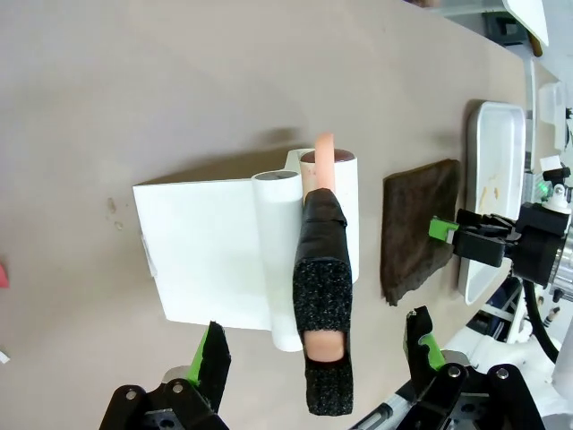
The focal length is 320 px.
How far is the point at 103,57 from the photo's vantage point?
0.162 metres

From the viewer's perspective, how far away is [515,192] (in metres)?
0.632

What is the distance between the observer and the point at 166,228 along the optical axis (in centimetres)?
19.8

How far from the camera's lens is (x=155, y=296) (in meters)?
0.220

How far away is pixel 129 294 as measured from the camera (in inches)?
8.21

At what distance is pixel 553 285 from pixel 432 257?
18.1 centimetres

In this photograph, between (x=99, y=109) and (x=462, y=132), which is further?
(x=462, y=132)

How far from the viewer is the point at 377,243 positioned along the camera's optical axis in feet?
1.172

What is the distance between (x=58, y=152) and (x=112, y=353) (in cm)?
14.9

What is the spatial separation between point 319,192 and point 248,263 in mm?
61

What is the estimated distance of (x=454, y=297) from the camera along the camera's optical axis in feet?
1.791

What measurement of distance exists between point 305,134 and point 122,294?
0.626 ft

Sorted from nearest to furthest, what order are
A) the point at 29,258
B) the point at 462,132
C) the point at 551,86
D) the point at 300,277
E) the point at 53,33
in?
the point at 300,277
the point at 53,33
the point at 29,258
the point at 462,132
the point at 551,86

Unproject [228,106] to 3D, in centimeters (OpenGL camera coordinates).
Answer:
(-4.1, 8.1, -22.1)

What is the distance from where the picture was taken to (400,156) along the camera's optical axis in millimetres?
348

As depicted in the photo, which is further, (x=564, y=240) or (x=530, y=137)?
(x=530, y=137)

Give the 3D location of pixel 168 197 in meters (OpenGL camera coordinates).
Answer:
(-0.072, 0.014, -0.190)

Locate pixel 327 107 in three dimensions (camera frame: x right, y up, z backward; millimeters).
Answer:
(36, 98, -272)

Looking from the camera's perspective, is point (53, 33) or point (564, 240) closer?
point (53, 33)

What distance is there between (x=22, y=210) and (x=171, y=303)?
12.3 cm

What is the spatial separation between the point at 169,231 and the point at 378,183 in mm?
224

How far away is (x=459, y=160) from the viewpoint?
438mm

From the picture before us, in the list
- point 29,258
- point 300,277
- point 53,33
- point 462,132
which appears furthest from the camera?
point 462,132
